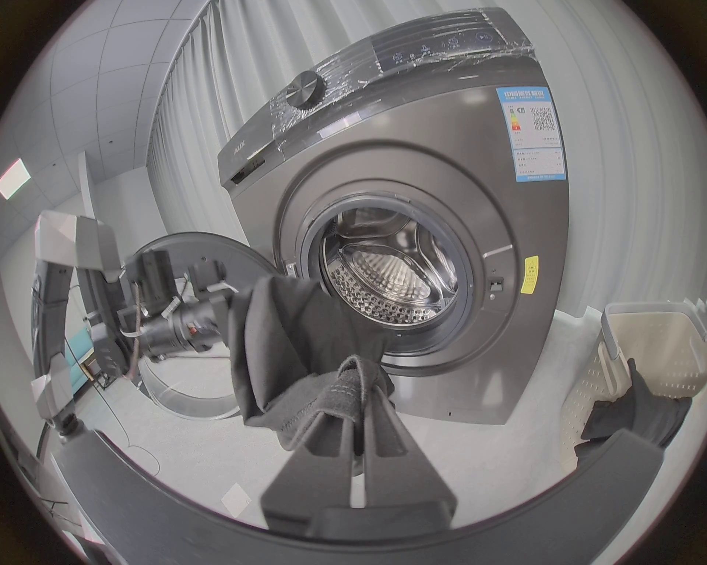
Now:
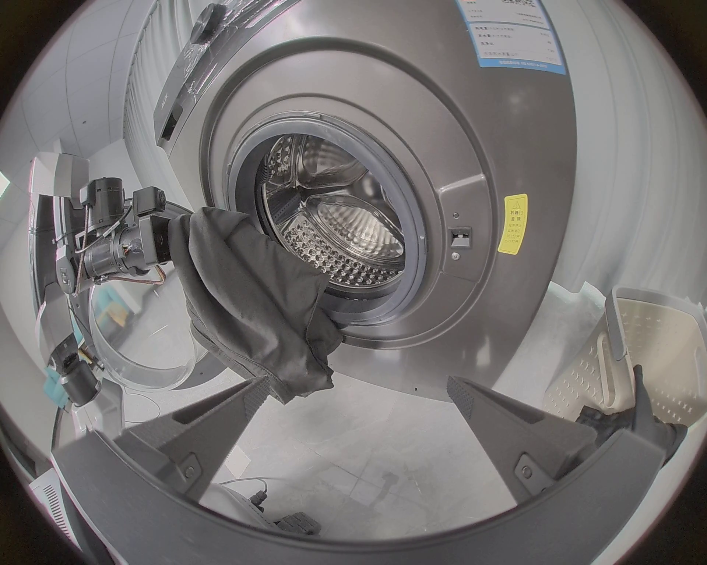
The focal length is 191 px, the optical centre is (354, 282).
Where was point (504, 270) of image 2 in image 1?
[524, 305]
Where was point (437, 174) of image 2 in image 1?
[483, 244]
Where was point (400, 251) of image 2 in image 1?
[427, 293]
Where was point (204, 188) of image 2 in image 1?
[274, 236]
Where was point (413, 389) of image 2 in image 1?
[446, 415]
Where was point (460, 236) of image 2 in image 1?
[495, 284]
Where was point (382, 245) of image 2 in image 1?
[412, 288]
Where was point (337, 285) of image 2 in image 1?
[382, 324]
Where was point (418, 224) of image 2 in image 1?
[468, 276]
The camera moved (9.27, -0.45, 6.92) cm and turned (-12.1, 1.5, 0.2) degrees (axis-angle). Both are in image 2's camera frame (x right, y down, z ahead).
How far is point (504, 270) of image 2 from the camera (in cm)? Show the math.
Match in image 1: (524, 305)
Lens distortion: too large to triangulate
Depth by eye ~ 15.8 cm
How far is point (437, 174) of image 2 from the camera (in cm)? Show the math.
Match in image 1: (483, 244)
Lens distortion: too large to triangulate
Depth by eye ~ 14.0 cm
